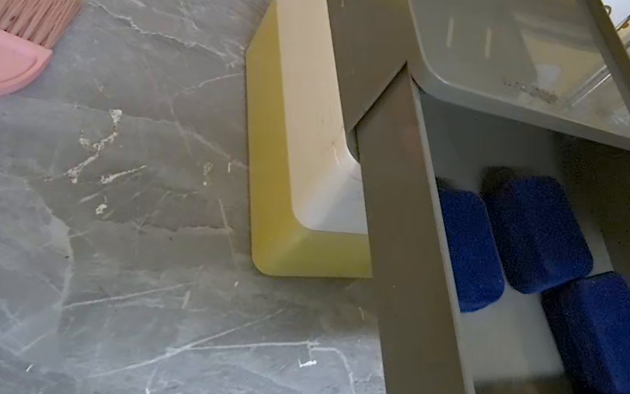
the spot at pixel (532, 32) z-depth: 292 millimetres
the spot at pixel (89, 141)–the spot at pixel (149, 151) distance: 37 millimetres
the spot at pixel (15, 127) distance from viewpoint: 365 millimetres
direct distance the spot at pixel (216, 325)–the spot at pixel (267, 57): 187 millimetres
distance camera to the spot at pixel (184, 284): 365 millimetres
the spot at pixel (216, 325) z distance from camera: 362 millimetres
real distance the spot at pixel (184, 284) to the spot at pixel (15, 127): 141 millimetres
